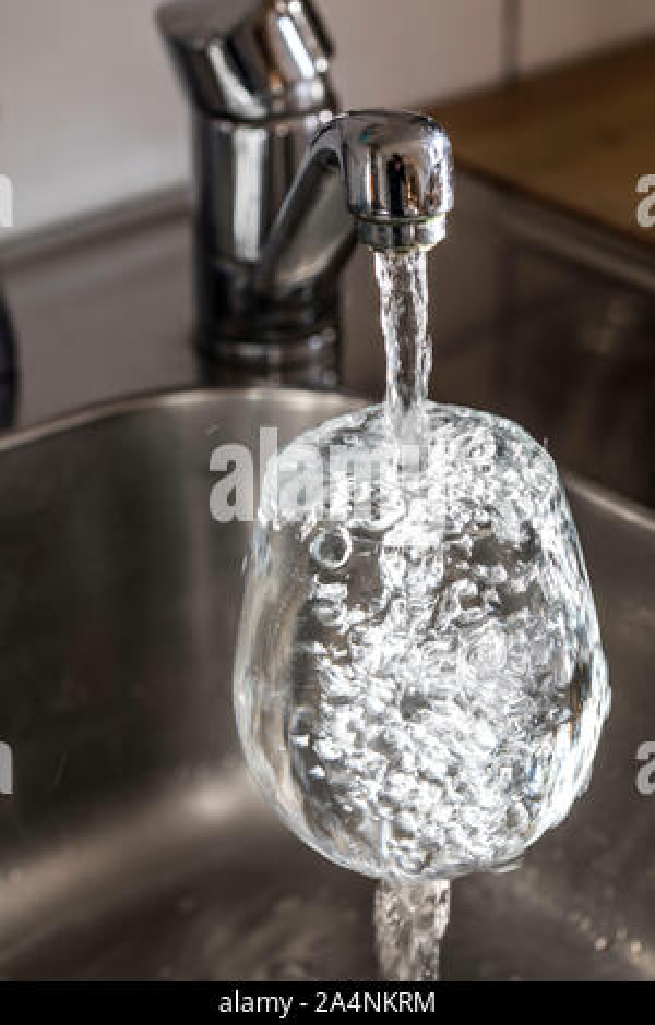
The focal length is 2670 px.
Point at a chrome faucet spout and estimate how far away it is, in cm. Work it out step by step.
Position in the image: (359, 197)
Edges: (258, 282), (442, 129)
Size in the image = √((442 - 258)² + (282 - 129)²) = 239 px
Real size ≈ 7.3 cm
Depth = focal length · real size / size in the image = 2670 · 7.3 / 239 = 81.6 cm
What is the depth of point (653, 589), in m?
0.97
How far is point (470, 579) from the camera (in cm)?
78.0
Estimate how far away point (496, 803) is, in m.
0.79
